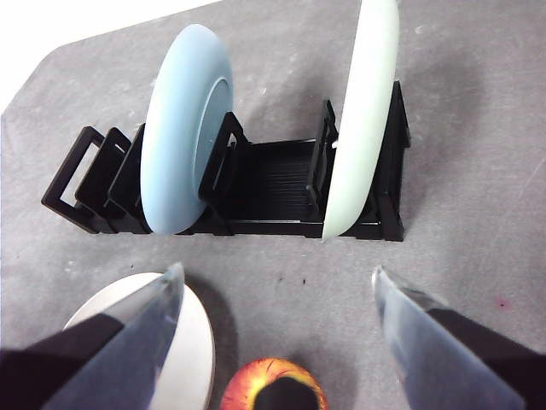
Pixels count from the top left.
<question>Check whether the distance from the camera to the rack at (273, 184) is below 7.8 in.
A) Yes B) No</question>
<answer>B)</answer>
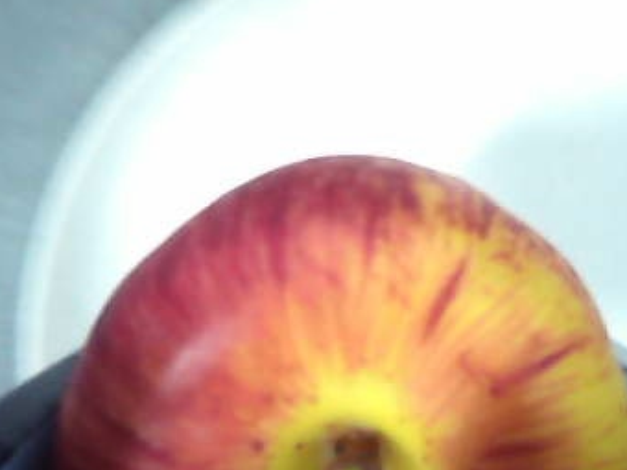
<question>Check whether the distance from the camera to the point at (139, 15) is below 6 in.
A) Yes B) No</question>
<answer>B)</answer>
